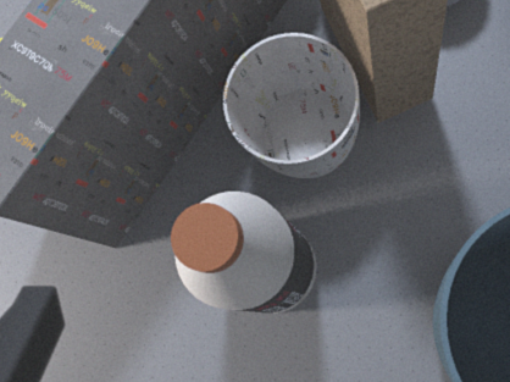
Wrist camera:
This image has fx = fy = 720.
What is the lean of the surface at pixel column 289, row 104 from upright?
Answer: 90 deg
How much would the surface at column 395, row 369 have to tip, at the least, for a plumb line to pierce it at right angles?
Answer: 0 deg
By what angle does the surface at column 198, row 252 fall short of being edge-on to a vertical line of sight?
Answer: 90 deg
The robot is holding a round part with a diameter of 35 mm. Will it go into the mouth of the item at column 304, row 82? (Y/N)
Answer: Y
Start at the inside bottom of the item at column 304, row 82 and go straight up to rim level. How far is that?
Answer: 79 mm
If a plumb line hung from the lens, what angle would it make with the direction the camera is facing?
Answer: 15 deg
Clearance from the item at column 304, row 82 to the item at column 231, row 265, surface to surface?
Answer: 25 mm
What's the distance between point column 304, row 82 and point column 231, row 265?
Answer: 201 mm
